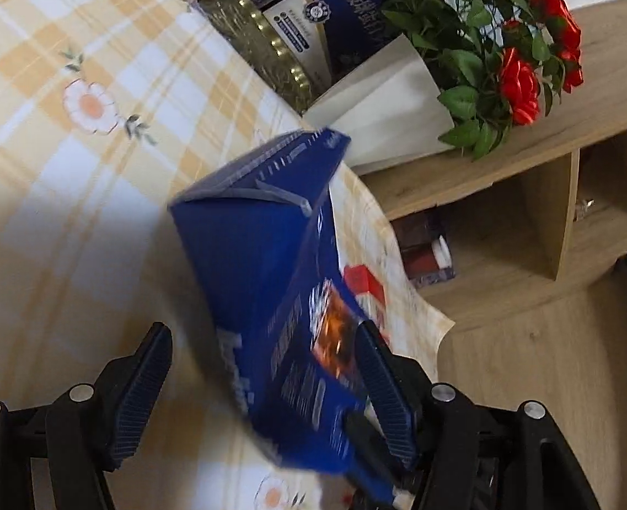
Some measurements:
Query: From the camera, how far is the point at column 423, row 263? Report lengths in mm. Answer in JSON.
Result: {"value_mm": 678}
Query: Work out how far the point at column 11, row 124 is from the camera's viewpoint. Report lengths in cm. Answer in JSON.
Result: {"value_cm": 7.9}
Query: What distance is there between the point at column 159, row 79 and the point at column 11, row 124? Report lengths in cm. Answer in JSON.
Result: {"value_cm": 10.1}
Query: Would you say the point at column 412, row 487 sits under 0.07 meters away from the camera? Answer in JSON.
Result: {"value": false}
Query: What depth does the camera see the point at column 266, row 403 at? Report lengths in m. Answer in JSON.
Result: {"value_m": 0.146}
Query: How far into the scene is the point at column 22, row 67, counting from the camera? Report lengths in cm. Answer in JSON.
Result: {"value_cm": 8.3}
